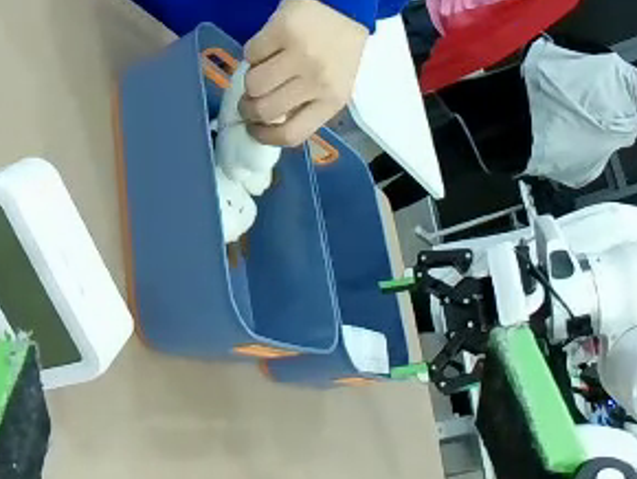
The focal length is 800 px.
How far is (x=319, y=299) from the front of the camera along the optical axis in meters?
0.75

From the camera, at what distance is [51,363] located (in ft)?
1.54

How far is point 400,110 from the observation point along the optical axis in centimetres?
172.8

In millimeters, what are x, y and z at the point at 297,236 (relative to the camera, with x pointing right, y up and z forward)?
(-20, 3, 777)

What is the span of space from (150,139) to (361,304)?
1.319ft

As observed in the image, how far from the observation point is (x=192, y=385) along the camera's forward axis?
67.3cm

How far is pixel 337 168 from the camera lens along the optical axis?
0.98m

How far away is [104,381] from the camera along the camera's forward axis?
0.57 m

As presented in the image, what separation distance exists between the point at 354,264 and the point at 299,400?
0.627 feet

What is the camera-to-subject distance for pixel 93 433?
0.54 m

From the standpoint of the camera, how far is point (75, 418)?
52.9 cm

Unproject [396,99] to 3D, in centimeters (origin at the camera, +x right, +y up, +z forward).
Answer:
(17.3, 30.3, 172.3)

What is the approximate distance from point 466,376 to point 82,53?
0.48 meters

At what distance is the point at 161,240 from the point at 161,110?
10.8 centimetres

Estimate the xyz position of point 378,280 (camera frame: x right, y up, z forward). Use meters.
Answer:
(0.072, -0.049, 0.950)

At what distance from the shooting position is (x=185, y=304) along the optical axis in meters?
0.59

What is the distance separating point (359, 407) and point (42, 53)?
1.995 ft
